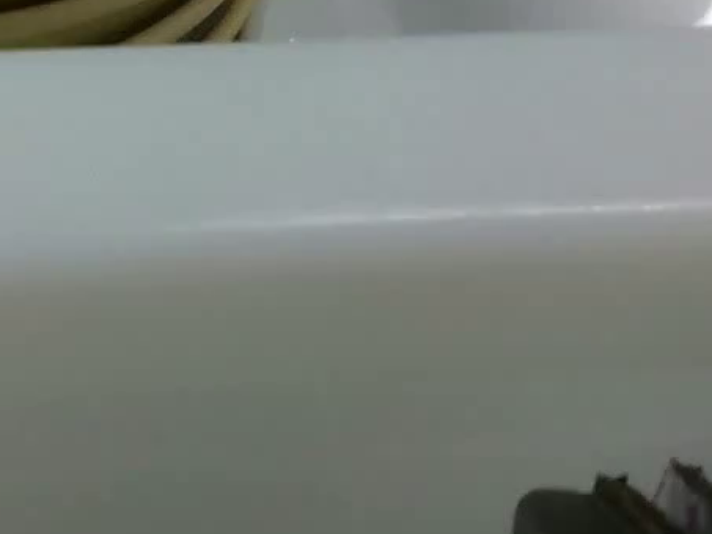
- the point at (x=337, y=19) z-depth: 28 centimetres
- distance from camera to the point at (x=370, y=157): 13 centimetres
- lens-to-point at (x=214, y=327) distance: 13 centimetres
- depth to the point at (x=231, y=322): 13 centimetres
